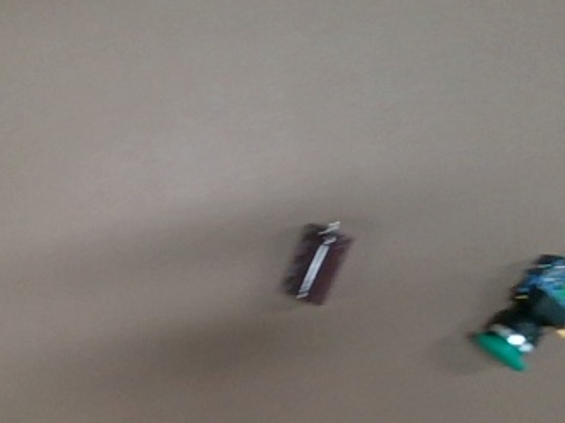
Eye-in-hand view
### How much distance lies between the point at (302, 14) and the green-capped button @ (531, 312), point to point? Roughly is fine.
25 centimeters

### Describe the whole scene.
A plain grayish-brown surface fills most of the view, with soft shadows across it. A small dark reddish-brown rectangular object with a silvery strip lies near the middle. At the right edge, partly cut off, is a dark object with a green cap and some blue and shiny parts.

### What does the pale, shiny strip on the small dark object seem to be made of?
Metal, by its look

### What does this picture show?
It is a slightly blurry view of two small objects on a plain surface, one dark and rectangular and the other green-capped and partly out of frame.

